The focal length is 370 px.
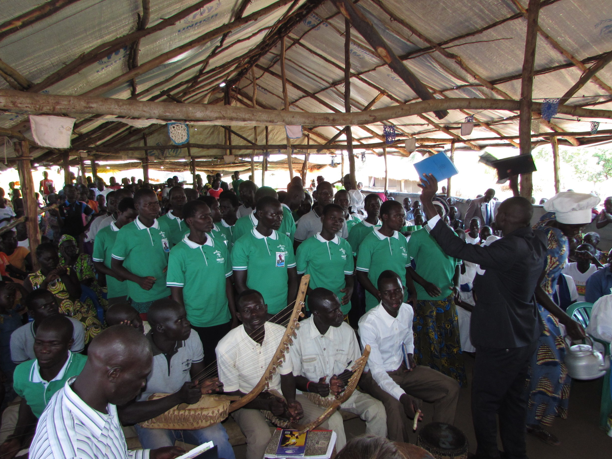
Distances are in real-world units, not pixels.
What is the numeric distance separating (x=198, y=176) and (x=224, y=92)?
4.91 metres

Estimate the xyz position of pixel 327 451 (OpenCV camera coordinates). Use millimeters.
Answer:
(120, 1249, 2080)

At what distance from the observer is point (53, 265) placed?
365cm

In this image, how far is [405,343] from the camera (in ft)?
10.2

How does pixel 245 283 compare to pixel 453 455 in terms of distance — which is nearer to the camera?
pixel 453 455

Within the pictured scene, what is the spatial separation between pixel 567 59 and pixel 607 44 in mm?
692

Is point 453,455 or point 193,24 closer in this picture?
point 453,455

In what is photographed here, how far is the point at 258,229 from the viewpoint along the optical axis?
3411 mm

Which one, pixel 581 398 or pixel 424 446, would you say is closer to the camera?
pixel 424 446

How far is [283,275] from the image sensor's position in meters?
3.40

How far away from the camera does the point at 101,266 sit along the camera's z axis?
145 inches

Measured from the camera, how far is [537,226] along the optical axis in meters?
3.19

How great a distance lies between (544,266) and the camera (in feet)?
8.59

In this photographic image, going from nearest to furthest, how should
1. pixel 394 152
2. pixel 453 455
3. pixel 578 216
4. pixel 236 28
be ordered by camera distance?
pixel 453 455, pixel 578 216, pixel 236 28, pixel 394 152

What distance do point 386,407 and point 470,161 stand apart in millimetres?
17224

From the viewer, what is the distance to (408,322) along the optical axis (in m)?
3.08

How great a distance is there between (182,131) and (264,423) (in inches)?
239

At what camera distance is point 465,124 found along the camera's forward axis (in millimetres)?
8516

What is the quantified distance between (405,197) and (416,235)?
8303mm

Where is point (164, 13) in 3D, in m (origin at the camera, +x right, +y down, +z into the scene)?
(-1.55, -2.36, 4.06)

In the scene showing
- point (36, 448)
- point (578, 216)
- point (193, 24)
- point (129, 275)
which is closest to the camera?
point (36, 448)

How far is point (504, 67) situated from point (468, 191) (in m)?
12.9

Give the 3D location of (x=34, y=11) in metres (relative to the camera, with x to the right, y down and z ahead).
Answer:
(-2.01, -1.61, 2.73)
